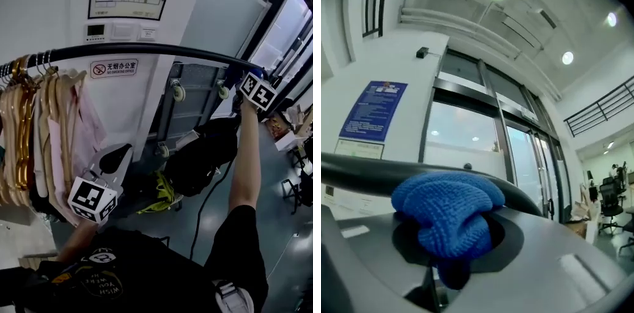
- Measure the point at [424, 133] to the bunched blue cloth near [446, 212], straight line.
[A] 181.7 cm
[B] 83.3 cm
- [B]
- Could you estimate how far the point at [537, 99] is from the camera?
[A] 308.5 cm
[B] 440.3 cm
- [A]
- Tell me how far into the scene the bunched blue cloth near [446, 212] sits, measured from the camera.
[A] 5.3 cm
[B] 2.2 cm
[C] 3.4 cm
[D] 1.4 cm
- [A]
